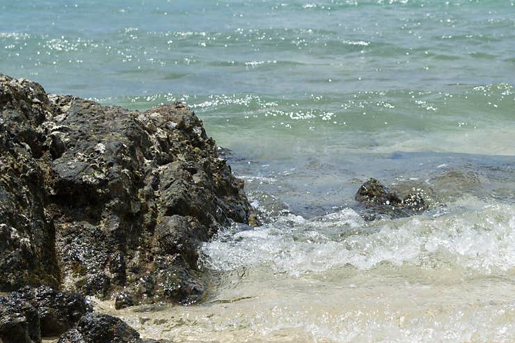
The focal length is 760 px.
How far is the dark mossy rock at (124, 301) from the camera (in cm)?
518.4
